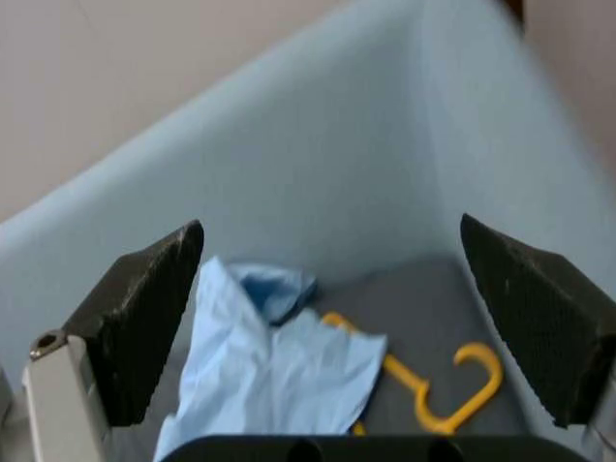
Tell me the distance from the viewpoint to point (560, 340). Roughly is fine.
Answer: Close to 8 centimetres.
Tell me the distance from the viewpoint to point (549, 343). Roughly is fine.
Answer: Close to 8 centimetres.
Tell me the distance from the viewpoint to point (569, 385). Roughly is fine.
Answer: Close to 8 centimetres.
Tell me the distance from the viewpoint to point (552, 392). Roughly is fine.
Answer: Close to 8 centimetres.
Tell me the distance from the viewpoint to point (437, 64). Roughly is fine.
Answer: Close to 48 centimetres.
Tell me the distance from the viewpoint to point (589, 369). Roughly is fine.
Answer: Close to 7 centimetres.
